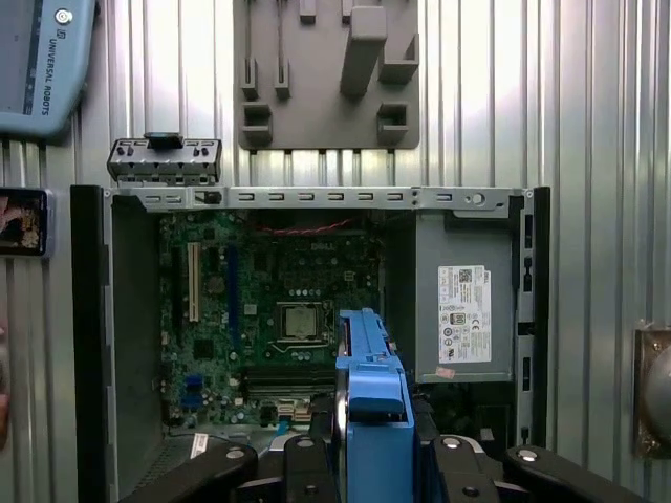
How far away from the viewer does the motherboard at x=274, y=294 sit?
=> 463 millimeters or so.
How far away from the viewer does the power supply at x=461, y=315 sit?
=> 329 millimeters or so.
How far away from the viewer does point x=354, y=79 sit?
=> 428 millimeters or so.
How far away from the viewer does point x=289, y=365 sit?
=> 464 millimeters or so.
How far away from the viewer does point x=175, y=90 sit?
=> 470 millimeters or so.
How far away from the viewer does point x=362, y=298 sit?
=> 467 millimeters or so.
